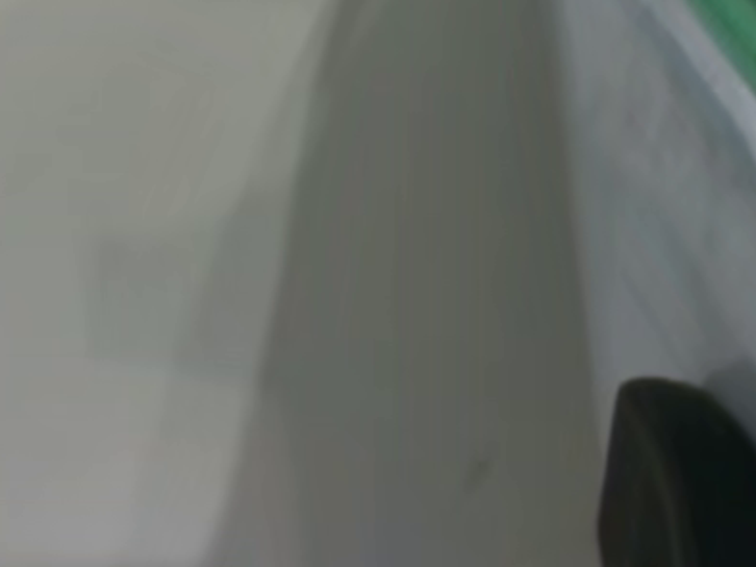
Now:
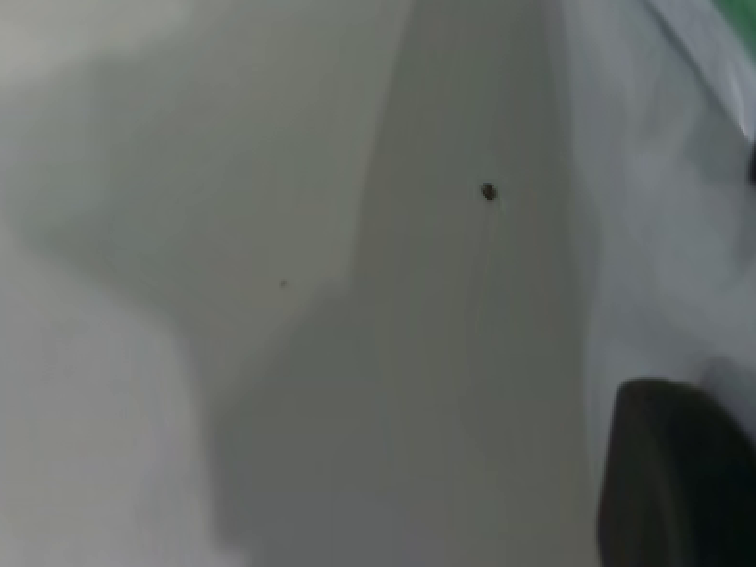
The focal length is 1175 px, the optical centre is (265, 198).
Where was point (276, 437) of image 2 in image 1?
[626, 299]
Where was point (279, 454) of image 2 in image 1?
[626, 316]
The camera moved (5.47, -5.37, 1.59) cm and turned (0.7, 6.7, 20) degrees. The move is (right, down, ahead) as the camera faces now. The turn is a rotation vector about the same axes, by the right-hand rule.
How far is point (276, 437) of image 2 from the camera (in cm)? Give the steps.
In image 1: (626, 299)
Lens distortion: small
Corrected for the turn = (626, 299) rotated by (-0.7, -6.7, -20) degrees = (498, 207)
Parallax in y = 207 - 437 = -230 px
Pixels from centre = 207 - 198 = 9 px
Depth = (focal length * move down - pixels from centre * move ahead) / parallax = (1175 * (-5.37) - 9 * 1.59) / (-230) = (-6309.75 - 14.31) / (-230) = -6324.06 / (-230) = 27.5 cm
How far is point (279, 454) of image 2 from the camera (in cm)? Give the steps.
In image 1: (626, 316)
Lens distortion: small
Corrected for the turn = (626, 316) rotated by (-0.7, -6.7, -20) degrees = (503, 223)
Parallax in y = 223 - 454 = -231 px
Pixels from centre = 223 - 198 = 25 px
Depth = (focal length * move down - pixels from centre * move ahead) / parallax = (1175 * (-5.37) - 25 * 1.59) / (-231) = (-6309.75 - 39.75) / (-231) = -6349.5 / (-231) = 27.5 cm
